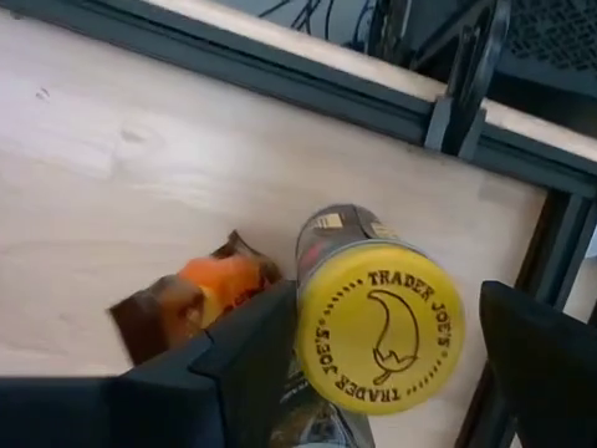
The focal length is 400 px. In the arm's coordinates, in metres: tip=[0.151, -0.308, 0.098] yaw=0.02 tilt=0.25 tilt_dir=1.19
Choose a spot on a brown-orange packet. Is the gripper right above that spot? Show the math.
Brown-orange packet: pixel (193, 296)
Where the gripper would land: (388, 293)
Error right in the picture ~ -0.054 m
Error up in the picture ~ -0.003 m
Picture right, in the arm's axes = (cos(yaw), sin(yaw)) = (cos(0.02), sin(0.02)) = (1.000, 0.020)
Picture up, in the arm's axes = (-sin(yaw), cos(yaw)) = (-0.020, 1.000)
Move = error right * picture right + error up * picture up = -0.054 * (1.000, 0.020) + (-0.003) * (-0.020, 1.000) = (-0.054, -0.004) m
New position = tip + move = (0.151, -0.308) + (-0.054, -0.004) = (0.097, -0.312) m
Distance to move = sqrt((-0.054)**2 + (-0.004)**2) = 0.054 m
Lined up (within 0.02 m)? 0.054 >= 0.02, so no
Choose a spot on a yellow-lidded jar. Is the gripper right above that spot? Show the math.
Yellow-lidded jar: pixel (379, 326)
Where the gripper would land: (388, 293)
Error right in the picture ~ -0.003 m
Error up in the picture ~ -0.006 m
Picture right, in the arm's axes = (cos(yaw), sin(yaw)) = (cos(0.02), sin(0.02)) = (1.000, 0.020)
Picture up, in the arm's axes = (-sin(yaw), cos(yaw)) = (-0.020, 1.000)
Move = error right * picture right + error up * picture up = -0.003 * (1.000, 0.020) + (-0.006) * (-0.020, 1.000) = (-0.003, -0.006) m
New position = tip + move = (0.151, -0.308) + (-0.003, -0.006) = (0.148, -0.314) m
Distance to move = sqrt((-0.003)**2 + (-0.006)**2) = 0.007 m
Lined up (within 0.02 m)? 0.007 < 0.02, so yes
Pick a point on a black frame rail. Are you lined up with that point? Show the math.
Black frame rail: pixel (323, 93)
Where the gripper would land: (388, 293)
Error right in the picture ~ -0.014 m
Error up in the picture ~ 0.068 m
Picture right, in the arm's axes = (cos(yaw), sin(yaw)) = (cos(0.02), sin(0.02)) = (1.000, 0.020)
Picture up, in the arm's axes = (-sin(yaw), cos(yaw)) = (-0.020, 1.000)
Move = error right * picture right + error up * picture up = -0.014 * (1.000, 0.020) + 0.068 * (-0.020, 1.000) = (-0.015, 0.068) m
New position = tip + move = (0.151, -0.308) + (-0.015, 0.068) = (0.136, -0.240) m
Distance to move = sqrt((-0.015)**2 + 0.068**2) = 0.070 m
Lined up (within 0.02 m)? 0.070 >= 0.02, so no
